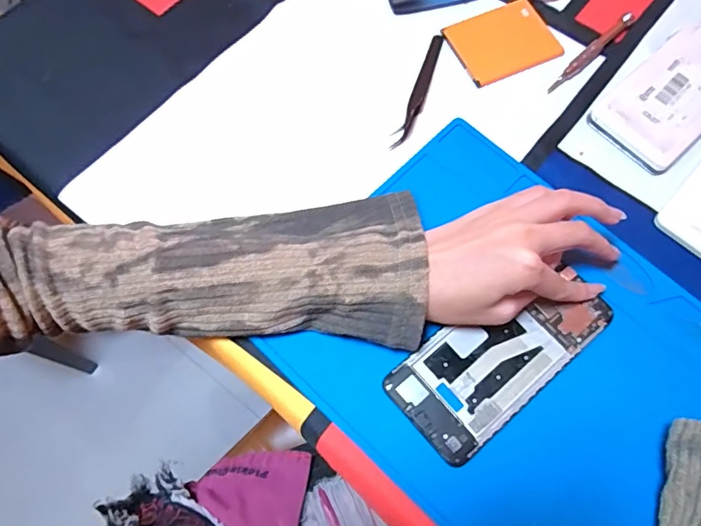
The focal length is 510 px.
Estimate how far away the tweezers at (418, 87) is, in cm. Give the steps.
Opposite edges: (441, 34), (399, 145)
True span across the line of sight: about 9.2 cm
Apparent span = sqrt((441 - 399)^2 + (145 - 34)^2) = 119 px
Distance from the camera = focal length * true span / apparent span = 510 * 9.2 / 119 = 39.4 cm
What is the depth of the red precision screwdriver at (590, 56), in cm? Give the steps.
Opposite edges: (547, 90), (634, 16)
True span across the line of sight: about 9.3 cm
Apparent span = sqrt((634 - 547)^2 + (90 - 16)^2) = 114 px
Distance from the camera = focal length * true span / apparent span = 510 * 9.3 / 114 = 41.6 cm
